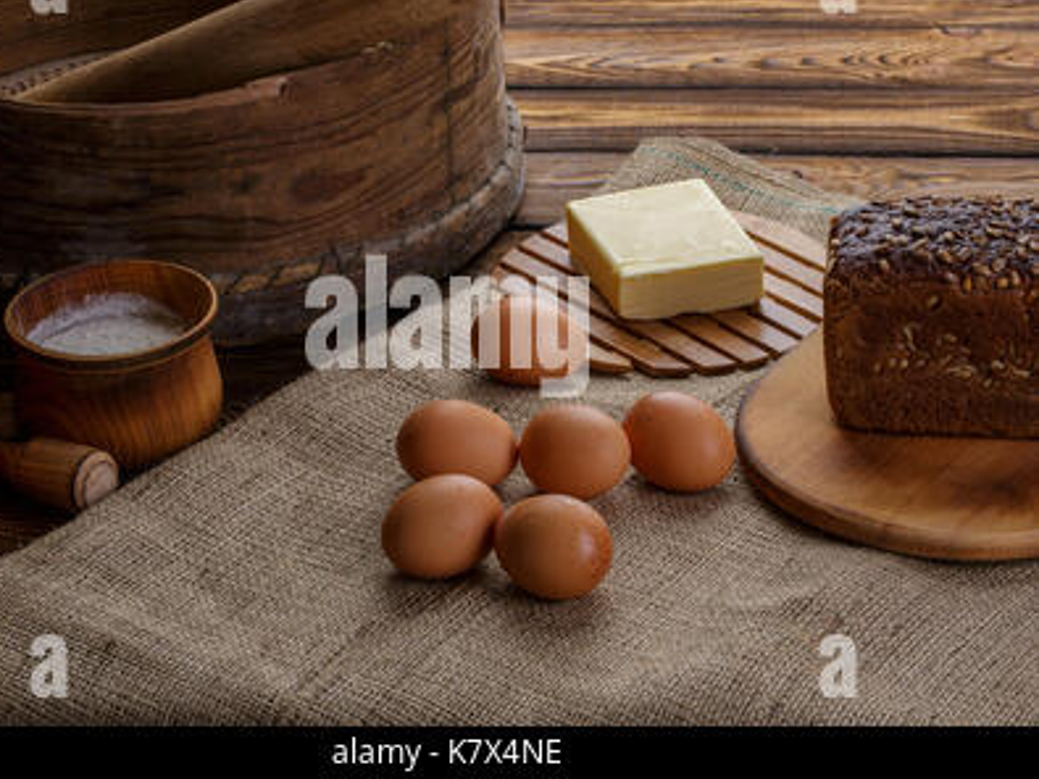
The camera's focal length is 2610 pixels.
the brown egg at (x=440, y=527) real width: 4 centimeters.
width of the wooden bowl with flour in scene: 11 centimeters.
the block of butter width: 7 centimeters.
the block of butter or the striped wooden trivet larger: The striped wooden trivet.
